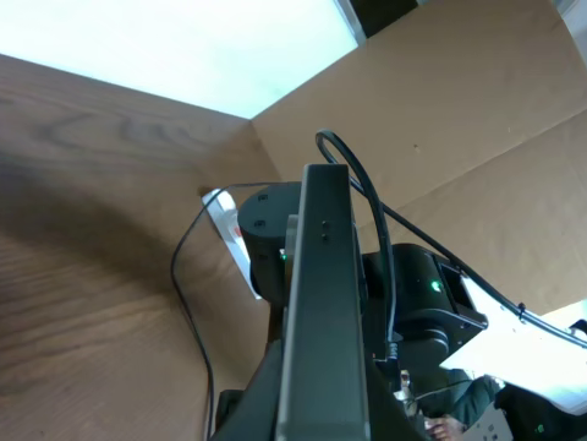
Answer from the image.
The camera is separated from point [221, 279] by 654 millimeters.
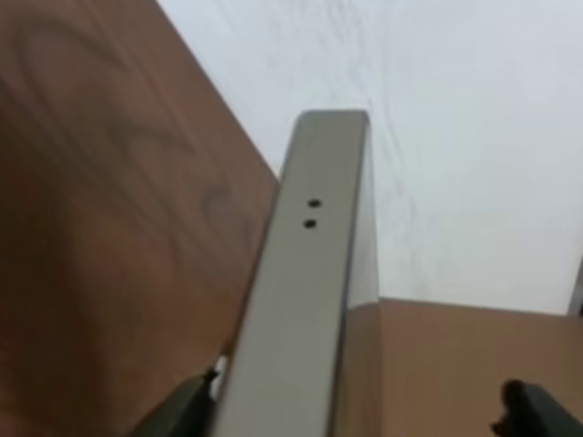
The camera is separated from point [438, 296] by 1017 millimeters.
